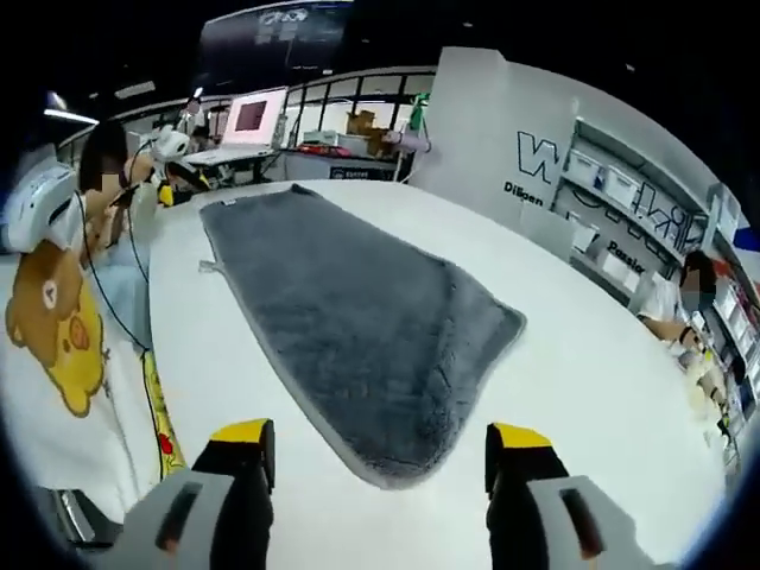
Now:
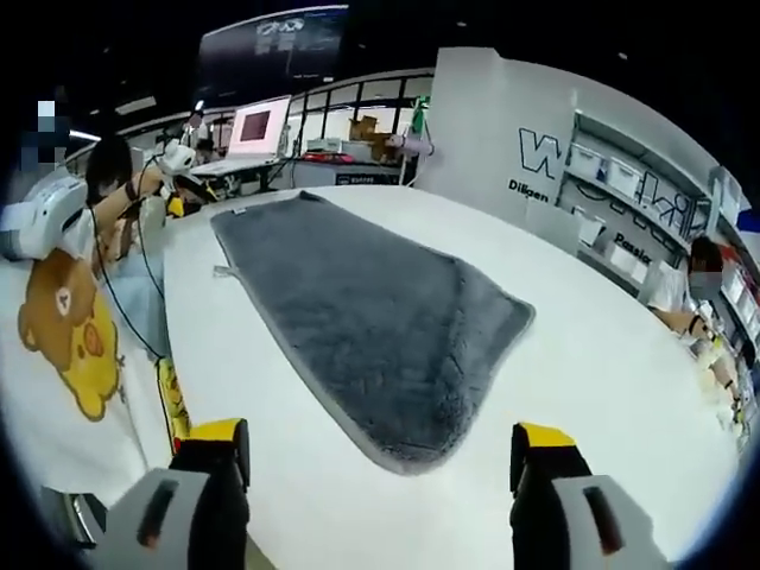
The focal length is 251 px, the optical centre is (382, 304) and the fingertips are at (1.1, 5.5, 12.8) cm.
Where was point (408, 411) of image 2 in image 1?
[393, 424]
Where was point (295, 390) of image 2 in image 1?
[277, 397]
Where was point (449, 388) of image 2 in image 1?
[436, 403]
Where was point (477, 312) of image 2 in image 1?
[467, 322]
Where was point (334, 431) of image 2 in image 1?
[317, 443]
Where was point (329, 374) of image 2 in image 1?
[313, 383]
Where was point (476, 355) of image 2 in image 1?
[464, 368]
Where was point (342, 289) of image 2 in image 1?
[329, 292]
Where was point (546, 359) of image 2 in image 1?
[535, 371]
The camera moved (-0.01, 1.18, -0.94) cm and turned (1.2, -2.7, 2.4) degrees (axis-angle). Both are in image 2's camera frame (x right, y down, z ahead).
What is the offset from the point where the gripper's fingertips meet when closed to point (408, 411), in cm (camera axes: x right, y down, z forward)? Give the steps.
Match in image 1: (393, 424)
Lens distortion: too large to triangulate
Depth ≈ 19.0 cm
Right of the camera ≈ 2.1 cm
Down from the camera ≈ 8.7 cm
From the fingertips = (right, down, depth) − fingertips = (2.1, 8.7, 19.0) − (1.1, 5.5, 12.8) = (1.0, 3.2, 6.2) cm
Between the fingers? no
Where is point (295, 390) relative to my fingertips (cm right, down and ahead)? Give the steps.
Match in image 1: (277, 397)
Lens distortion: too large to triangulate
Depth ≈ 19.5 cm
Right of the camera ≈ -7.4 cm
Down from the camera ≈ 7.3 cm
From the fingertips = (right, down, depth) − fingertips = (-7.4, 7.3, 19.5) − (1.1, 5.5, 12.8) = (-8.5, 1.8, 6.7) cm
Between the fingers? no
